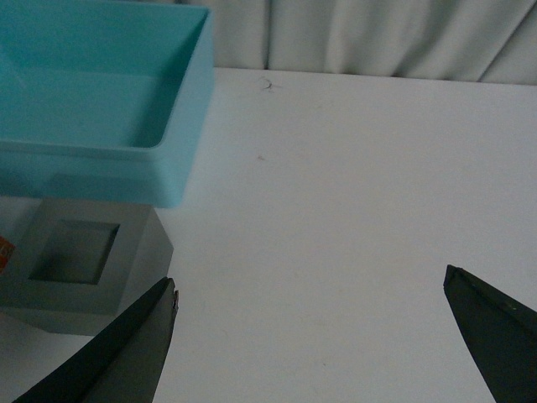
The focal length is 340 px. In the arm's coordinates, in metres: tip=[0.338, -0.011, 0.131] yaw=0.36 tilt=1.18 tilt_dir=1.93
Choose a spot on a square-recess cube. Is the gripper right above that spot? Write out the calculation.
Square-recess cube: at (80, 264)
Where the gripper would land: (272, 394)
Gap right in the image ≈ -0.145 m
Gap up in the image ≈ 0.069 m
Image right, in the arm's axes = (cos(yaw), sin(yaw)) = (cos(0.36), sin(0.36)) = (0.936, 0.352)
Image up, in the arm's axes = (-sin(yaw), cos(yaw)) = (-0.352, 0.936)
Move = gap right × image right + gap up × image up = -0.145 × (0.936, 0.352) + 0.069 × (-0.352, 0.936) = (-0.160, 0.014) m
New position = tip + move = (0.338, -0.011) + (-0.160, 0.014) = (0.178, 0.003) m
Length of the move = √((-0.160)² + 0.014²) = 0.161 m
Lined up (within 0.02 m)? 0.161 ≥ 0.02, so no
